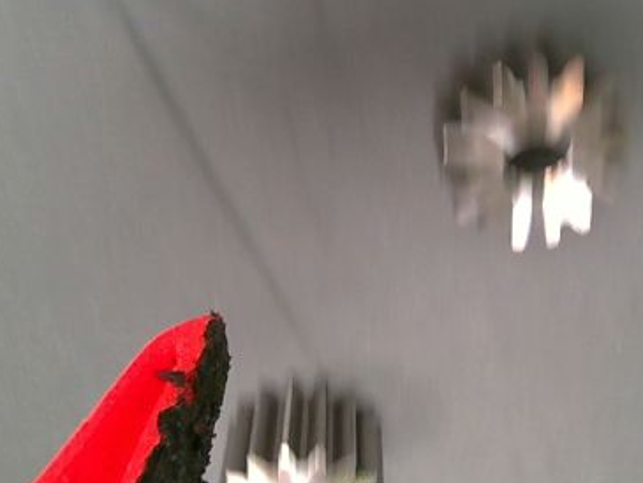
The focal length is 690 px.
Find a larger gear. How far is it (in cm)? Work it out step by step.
Position in the image: (298, 480)
Edges: (222, 468), (381, 468)
Apparent size = 381 - 222 = 159 px
Real size: about 5.0 cm
Depth = focal length * real size / apparent size = 690 * 5.0 / 159 = 21.7 cm
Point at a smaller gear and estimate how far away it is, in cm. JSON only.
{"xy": [529, 148], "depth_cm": 18.2}
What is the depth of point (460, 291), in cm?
20.8
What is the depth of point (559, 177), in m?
0.186
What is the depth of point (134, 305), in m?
0.203
